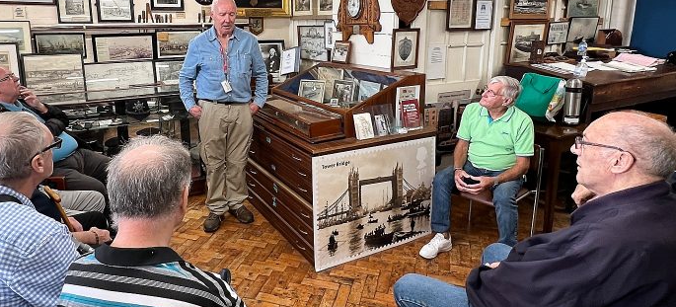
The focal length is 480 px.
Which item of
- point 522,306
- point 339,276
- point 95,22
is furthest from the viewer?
point 95,22

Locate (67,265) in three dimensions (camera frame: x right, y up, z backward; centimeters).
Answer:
(-76, -31, -131)

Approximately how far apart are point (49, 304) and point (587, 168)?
1.68 m

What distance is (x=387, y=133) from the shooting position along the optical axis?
3.32 m

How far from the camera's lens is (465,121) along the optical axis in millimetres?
3422

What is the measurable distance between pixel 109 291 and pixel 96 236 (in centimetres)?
120

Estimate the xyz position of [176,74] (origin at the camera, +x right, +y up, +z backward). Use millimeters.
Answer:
(-1648, 800, -4823)

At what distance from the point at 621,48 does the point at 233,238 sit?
4.07 meters

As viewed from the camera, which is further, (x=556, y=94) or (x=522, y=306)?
(x=556, y=94)

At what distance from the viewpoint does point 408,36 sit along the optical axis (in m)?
3.67

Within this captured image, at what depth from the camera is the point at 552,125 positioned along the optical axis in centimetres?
370

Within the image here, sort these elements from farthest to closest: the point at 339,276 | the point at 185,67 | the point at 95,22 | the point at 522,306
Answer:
the point at 95,22
the point at 185,67
the point at 339,276
the point at 522,306

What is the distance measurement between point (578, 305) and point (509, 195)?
182 cm

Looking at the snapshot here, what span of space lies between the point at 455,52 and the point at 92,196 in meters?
2.95

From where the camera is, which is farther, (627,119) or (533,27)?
(533,27)

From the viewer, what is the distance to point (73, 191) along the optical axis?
2733 millimetres

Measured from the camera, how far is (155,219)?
1.19 metres

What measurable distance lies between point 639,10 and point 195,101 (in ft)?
14.2

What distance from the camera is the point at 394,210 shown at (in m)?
3.41

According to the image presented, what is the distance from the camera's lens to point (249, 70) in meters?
3.71

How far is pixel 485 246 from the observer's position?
3.55m

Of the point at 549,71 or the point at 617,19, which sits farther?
the point at 617,19

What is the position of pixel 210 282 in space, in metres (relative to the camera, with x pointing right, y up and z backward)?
(-0.31, -0.31, -1.14)
